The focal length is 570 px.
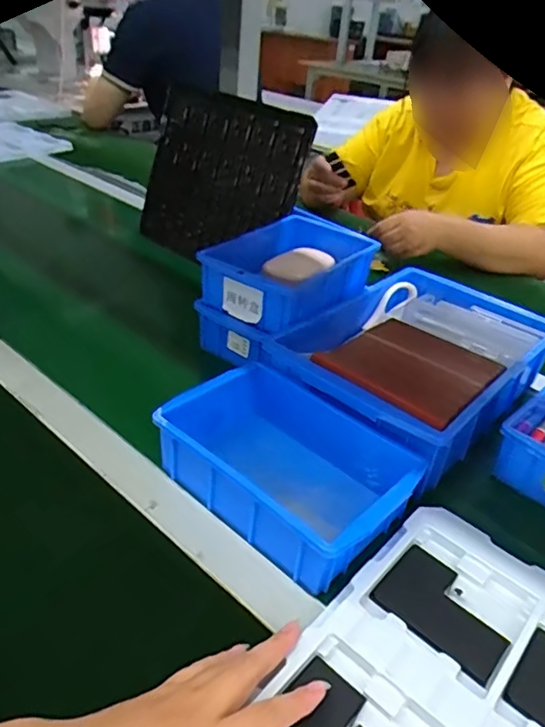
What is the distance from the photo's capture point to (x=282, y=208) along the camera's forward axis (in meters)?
0.830

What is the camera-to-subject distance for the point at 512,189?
3.567 ft

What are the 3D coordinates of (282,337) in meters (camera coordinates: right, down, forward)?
(0.010, -0.027, 0.581)

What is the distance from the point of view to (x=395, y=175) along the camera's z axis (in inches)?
50.47

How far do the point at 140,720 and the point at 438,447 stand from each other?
0.974ft

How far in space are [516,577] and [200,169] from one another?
76.8 cm

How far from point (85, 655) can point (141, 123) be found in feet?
6.546

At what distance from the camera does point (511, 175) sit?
1.089 meters

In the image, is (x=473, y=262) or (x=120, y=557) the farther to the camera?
(x=473, y=262)

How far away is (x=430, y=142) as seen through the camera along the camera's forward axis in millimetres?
1174

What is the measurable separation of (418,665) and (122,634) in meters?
0.305

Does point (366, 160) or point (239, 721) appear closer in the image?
point (239, 721)

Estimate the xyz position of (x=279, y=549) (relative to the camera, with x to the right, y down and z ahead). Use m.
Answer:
(0.005, 0.143, 0.434)

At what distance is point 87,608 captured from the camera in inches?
20.46

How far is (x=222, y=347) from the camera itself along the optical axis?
68.5 centimetres

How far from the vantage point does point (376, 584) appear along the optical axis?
1.377 feet

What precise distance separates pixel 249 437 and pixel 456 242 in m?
0.599

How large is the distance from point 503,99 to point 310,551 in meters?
1.078

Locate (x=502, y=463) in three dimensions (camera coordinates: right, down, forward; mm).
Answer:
(215, 93, 529)

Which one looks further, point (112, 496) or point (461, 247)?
point (461, 247)

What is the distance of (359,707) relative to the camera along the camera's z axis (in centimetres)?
34.4

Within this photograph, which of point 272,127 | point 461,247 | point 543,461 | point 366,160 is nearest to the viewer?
point 543,461

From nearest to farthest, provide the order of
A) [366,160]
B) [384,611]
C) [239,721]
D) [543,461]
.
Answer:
[239,721] < [384,611] < [543,461] < [366,160]
